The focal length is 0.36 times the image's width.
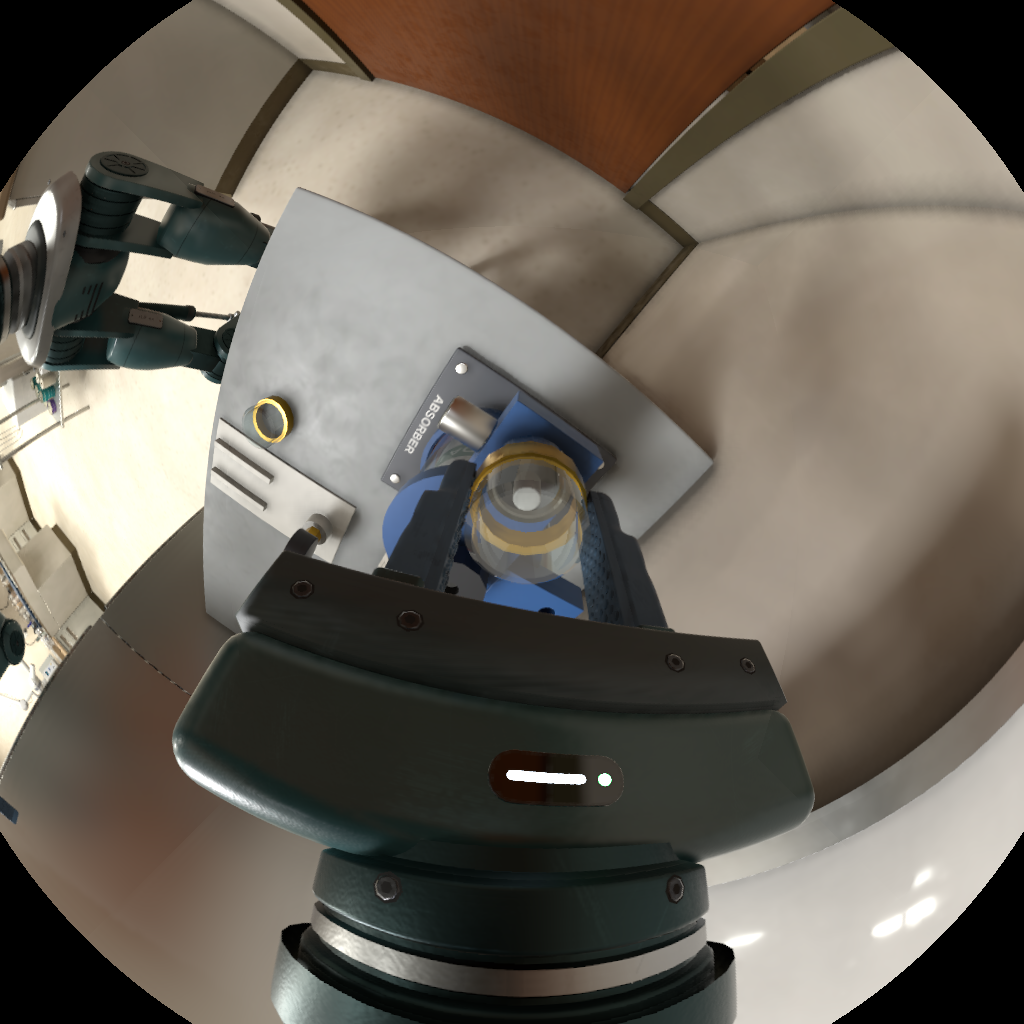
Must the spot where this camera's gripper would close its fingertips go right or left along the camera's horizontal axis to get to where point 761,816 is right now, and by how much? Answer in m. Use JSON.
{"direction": "right", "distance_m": 0.033}

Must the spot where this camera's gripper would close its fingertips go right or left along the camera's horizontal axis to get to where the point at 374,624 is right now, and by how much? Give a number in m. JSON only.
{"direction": "left", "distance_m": 0.030}

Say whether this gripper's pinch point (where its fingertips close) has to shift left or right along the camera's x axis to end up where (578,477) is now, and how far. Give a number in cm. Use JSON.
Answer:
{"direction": "right", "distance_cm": 1.9}

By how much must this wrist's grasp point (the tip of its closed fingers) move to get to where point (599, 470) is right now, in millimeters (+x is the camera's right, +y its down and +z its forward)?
(72, -31, 169)

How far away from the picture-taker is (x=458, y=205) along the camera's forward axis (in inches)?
30.29

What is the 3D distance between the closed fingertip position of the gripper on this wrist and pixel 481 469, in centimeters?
2.4

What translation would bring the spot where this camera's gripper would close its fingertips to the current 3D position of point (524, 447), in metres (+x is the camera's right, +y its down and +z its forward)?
(-0.002, -0.018, -0.015)

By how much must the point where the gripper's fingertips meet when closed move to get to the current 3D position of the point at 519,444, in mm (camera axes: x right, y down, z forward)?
(-4, -20, -12)

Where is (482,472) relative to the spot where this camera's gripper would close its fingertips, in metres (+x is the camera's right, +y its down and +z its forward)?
(-0.018, -0.009, -0.015)

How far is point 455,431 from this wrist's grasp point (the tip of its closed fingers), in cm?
4.7

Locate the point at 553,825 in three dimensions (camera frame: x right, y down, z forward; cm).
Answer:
(0.5, 3.9, 3.3)

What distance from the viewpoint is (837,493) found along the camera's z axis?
185 millimetres

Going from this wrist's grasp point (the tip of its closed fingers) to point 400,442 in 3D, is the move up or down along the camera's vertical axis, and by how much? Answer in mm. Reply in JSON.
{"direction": "up", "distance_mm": 57}

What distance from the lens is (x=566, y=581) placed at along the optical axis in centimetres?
23.3

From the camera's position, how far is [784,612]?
0.187 meters

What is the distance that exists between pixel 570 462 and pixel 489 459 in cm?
3.2

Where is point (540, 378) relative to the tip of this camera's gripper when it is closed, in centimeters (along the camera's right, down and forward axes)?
(1.7, -10.5, 13.6)

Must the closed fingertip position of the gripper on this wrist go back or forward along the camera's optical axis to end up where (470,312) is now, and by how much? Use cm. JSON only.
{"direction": "forward", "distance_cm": 10.9}
